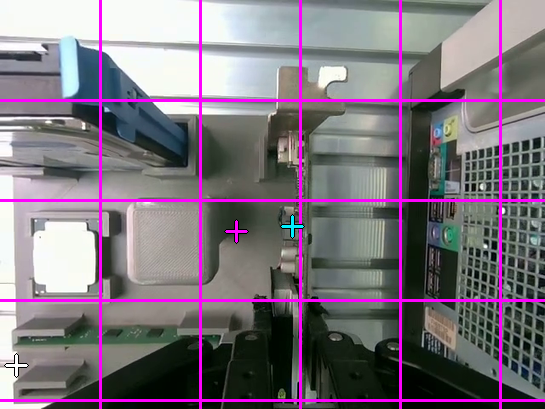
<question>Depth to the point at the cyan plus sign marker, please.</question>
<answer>5.8 in.</answer>
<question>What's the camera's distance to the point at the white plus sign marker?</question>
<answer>10.0 in.</answer>
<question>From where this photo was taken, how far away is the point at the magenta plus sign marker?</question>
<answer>9.8 in.</answer>
